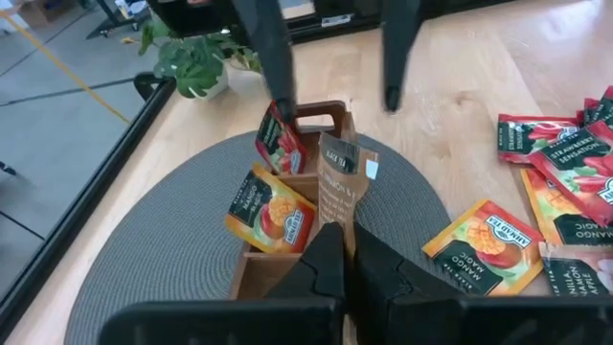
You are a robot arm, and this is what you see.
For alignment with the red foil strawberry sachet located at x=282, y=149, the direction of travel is left.
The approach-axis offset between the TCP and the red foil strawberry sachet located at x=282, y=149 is 0.19 meters.
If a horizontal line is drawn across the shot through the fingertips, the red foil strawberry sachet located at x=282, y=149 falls above it.
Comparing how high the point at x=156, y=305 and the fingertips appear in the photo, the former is lower.
